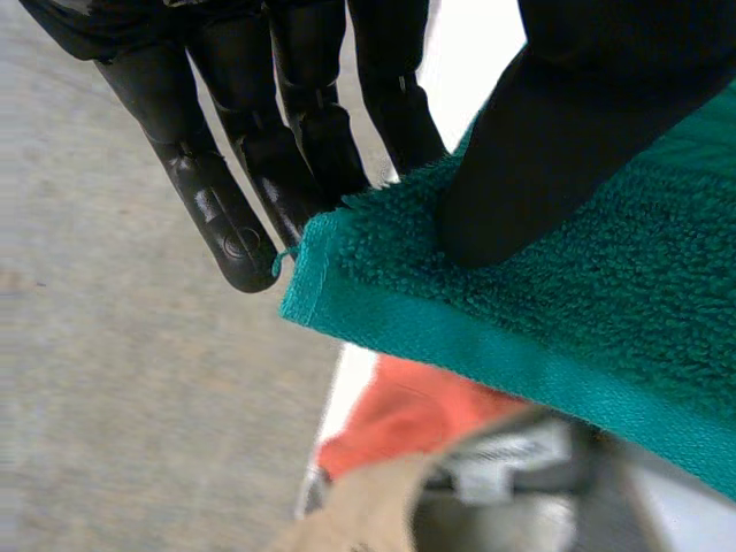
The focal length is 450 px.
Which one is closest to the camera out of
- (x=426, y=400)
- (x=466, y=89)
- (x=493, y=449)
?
(x=493, y=449)

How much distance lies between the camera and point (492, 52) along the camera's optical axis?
0.444 meters

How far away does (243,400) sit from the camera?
0.596 meters

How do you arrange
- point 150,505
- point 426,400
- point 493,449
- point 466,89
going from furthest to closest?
point 150,505, point 466,89, point 426,400, point 493,449

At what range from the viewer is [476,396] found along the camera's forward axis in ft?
0.906

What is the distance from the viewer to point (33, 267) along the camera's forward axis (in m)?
0.520

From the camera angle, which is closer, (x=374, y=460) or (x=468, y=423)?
(x=468, y=423)

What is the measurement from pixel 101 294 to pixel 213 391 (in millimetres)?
180

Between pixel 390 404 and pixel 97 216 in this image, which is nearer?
pixel 390 404

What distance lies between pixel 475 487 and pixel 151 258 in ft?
1.650

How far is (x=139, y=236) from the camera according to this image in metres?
0.557

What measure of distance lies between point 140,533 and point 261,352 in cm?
26.3

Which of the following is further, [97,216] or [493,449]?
[97,216]

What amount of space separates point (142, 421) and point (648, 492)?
1.811 ft

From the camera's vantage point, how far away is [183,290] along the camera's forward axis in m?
0.573

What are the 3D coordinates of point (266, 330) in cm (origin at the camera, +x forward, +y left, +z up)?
(60.7, 13.8, -6.8)

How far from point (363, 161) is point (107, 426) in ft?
1.578

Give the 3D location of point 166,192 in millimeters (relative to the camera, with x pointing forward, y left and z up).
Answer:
(567, 256, 110)

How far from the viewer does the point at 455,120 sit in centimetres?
48.3

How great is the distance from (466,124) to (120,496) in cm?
59.0

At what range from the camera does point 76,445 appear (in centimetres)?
53.3

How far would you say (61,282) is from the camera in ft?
1.737

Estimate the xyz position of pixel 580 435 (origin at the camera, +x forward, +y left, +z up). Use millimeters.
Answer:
(188, -88, -65)
